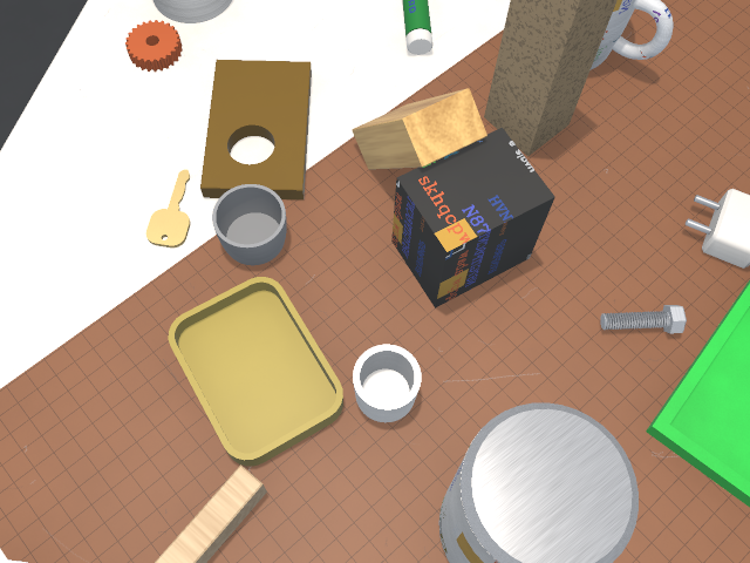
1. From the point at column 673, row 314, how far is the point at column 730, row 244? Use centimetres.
6 centimeters.
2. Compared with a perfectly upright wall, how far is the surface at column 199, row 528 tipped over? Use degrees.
90°.
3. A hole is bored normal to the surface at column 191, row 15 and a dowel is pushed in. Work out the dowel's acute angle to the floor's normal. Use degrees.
88°.
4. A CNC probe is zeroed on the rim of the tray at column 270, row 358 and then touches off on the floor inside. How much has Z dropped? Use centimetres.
1 centimeter.
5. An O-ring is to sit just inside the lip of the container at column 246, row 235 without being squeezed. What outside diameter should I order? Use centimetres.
4 centimeters.
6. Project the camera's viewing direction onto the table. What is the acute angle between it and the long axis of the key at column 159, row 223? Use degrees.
7°.
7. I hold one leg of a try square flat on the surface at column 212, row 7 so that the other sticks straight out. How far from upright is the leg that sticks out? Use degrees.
88°.
